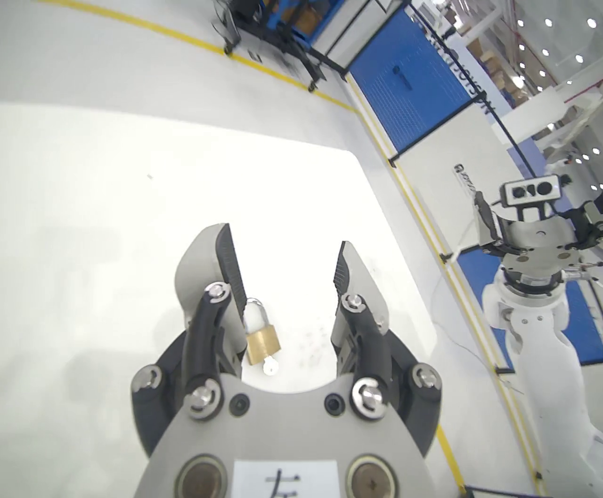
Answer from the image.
quick q: the spot at pixel [467, 261] under 1 m from the cam? True or false? -> false
If I'm looking through this camera, how far away is the spot at pixel [408, 221]? (Unit: metres) -> It's 2.58 m away.
How far back from the lens is the spot at pixel [300, 229]? (Unit: metres) -> It's roughly 0.40 m from the lens.
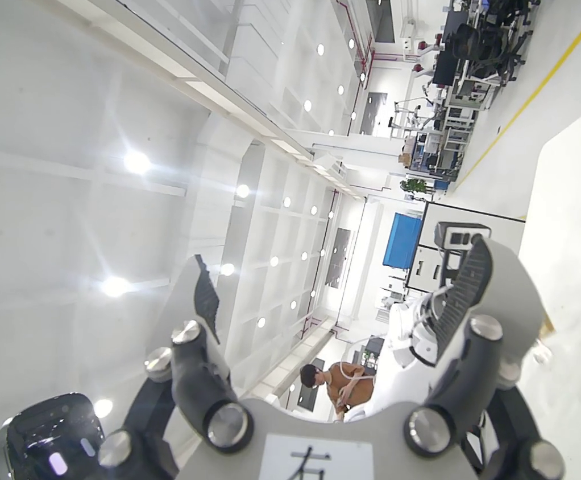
quick q: the spot at pixel [90, 292] under 1.3 m from the cam? True or false? -> false
If I'm looking through this camera, how far away is the spot at pixel [115, 30]? (Unit: metres) -> It's 2.44 m away.
How far back from the lens is the spot at pixel [63, 95]? (Unit: metres) -> It's roughly 2.62 m from the lens.
